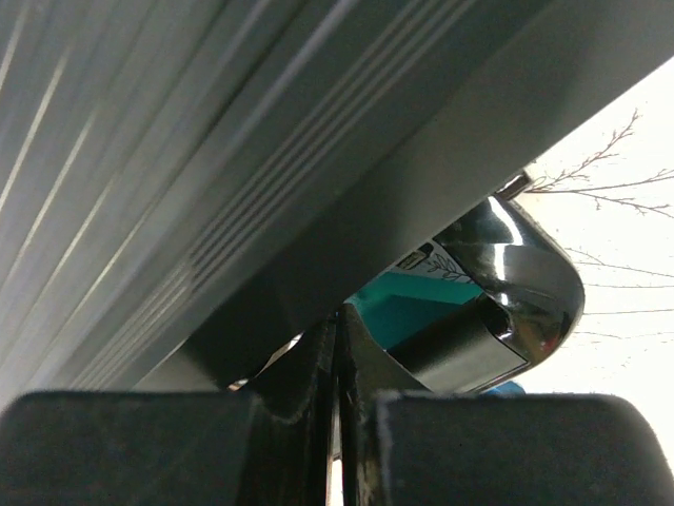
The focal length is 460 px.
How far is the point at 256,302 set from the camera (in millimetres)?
94

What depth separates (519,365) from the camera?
121 millimetres

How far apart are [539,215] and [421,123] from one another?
84 millimetres

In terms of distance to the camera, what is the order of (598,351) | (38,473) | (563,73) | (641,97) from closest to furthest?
1. (38,473)
2. (563,73)
3. (641,97)
4. (598,351)

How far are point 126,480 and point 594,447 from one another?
0.032m

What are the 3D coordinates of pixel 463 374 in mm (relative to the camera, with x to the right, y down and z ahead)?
(35, 34, 126)

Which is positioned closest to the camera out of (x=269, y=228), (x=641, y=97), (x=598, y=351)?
(x=269, y=228)

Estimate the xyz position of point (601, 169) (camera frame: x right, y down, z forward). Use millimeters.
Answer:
(74, -23, 126)

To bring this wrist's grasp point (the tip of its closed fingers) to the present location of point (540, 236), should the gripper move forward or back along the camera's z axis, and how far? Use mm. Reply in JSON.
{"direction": "back", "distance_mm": 48}

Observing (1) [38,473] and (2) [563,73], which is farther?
(2) [563,73]

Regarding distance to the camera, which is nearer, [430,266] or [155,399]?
[155,399]

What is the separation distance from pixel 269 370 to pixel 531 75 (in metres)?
0.069

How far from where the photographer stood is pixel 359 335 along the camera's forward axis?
112mm

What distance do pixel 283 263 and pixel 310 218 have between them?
0.038ft

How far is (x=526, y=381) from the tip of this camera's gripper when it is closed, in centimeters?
7.8

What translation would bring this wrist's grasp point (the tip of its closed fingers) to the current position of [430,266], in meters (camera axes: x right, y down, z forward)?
(0.031, -0.016, 0.005)

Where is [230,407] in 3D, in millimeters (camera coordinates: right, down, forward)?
(-8, 11, 33)

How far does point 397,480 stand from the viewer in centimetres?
3.0

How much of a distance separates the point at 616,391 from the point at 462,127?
0.139m

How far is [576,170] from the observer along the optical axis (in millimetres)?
128

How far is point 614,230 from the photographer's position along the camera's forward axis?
0.437 feet

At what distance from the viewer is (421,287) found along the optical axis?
6.09 inches

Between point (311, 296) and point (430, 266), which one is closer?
point (311, 296)

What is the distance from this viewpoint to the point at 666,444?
0.165 metres

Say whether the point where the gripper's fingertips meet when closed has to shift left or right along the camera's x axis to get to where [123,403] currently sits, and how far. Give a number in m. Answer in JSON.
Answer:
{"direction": "left", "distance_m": 0.016}

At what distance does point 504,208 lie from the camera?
9.9 cm
